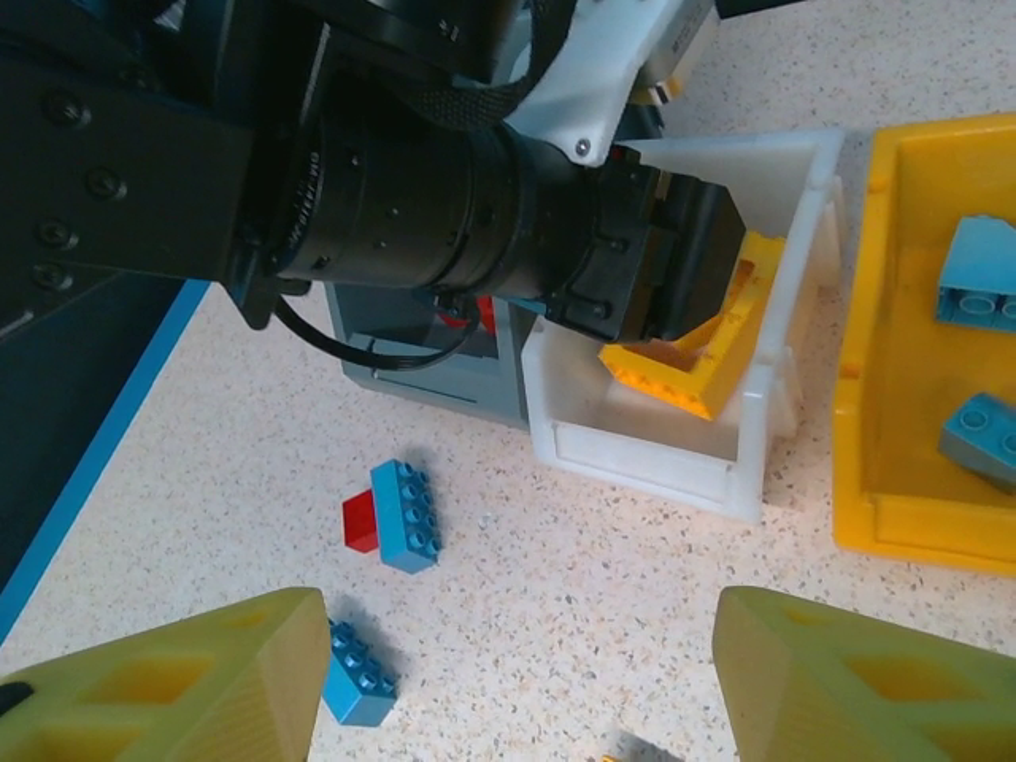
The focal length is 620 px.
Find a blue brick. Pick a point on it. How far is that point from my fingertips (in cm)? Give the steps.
Where the fingertips would meet: pixel (519, 618), depth ≈ 9.3 cm
Blue brick: pixel (407, 524), depth ≈ 36.4 cm
Forward = object depth - fingertip depth = 36.4 - 9.3 = 27.1 cm
Right of the fingertips ≈ -6.2 cm
Down from the fingertips ≈ 4.6 cm
Straight-line distance = √(forward² + right² + down²) = √(27.1² + (-6.2)² + 4.6²) = 28.2 cm
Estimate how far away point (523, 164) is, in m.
0.188
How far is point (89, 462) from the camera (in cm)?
64.6
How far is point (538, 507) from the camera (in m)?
0.361
